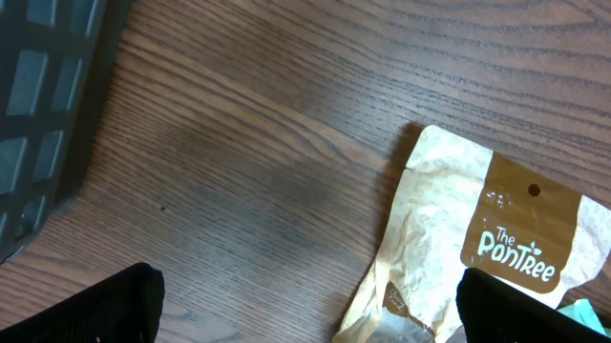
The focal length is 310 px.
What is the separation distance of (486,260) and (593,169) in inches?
3.98

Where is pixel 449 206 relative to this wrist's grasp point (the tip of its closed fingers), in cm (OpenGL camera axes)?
(8.0, 1.5, -7.7)

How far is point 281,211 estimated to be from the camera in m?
0.208

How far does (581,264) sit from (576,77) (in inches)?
4.53

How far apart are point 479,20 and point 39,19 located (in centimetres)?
21.5

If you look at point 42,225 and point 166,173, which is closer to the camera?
point 42,225

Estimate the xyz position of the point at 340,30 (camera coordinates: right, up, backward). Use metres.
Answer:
(0.020, 0.085, -0.184)

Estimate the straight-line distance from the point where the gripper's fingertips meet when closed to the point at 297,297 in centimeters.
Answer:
13.7

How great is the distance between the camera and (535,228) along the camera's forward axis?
0.583 ft

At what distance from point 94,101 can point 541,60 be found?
0.272m

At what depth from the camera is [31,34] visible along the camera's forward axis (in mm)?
112

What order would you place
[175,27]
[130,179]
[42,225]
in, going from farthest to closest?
1. [130,179]
2. [175,27]
3. [42,225]

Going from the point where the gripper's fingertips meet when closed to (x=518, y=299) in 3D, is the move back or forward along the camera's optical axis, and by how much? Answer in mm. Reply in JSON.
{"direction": "back", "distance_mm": 23}

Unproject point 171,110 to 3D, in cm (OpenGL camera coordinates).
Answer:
(-8.6, 4.0, -19.6)

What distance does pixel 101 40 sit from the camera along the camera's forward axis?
0.171 meters

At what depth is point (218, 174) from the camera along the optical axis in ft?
0.668

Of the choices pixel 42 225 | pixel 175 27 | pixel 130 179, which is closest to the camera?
pixel 42 225

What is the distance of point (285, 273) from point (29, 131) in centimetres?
16.1

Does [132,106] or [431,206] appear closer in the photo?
[431,206]

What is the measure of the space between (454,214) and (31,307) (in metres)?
0.302

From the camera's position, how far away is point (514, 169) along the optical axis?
179 millimetres

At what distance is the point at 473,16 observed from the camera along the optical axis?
0.181 m

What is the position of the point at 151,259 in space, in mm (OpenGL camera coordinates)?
(-110, -62, -218)

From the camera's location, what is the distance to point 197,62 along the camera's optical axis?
0.190 m

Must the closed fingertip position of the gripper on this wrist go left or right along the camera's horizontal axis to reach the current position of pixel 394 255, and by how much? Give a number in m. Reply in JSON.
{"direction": "right", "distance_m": 0.053}

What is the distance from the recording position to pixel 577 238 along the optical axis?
186 millimetres

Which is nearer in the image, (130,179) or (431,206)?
(431,206)
